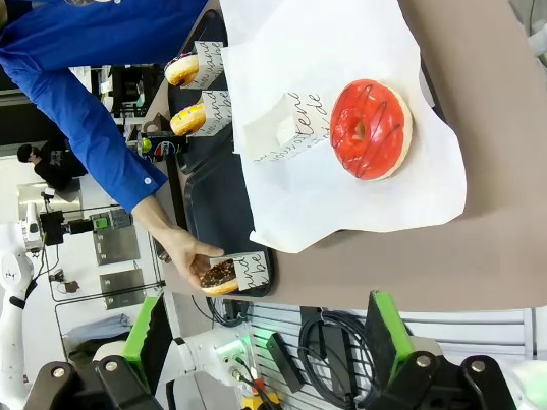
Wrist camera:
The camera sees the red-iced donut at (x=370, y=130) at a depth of 12.6 in.
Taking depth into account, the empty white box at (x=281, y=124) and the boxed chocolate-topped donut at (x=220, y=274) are 11.9 in apart.
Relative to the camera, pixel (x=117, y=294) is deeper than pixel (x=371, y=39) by 142.9 in.
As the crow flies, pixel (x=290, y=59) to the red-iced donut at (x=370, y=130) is 7.4 in.
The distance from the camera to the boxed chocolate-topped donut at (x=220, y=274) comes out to 24.1 in.
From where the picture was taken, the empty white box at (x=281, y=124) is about 16.3 in away.
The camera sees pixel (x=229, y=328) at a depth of 41.8 in.
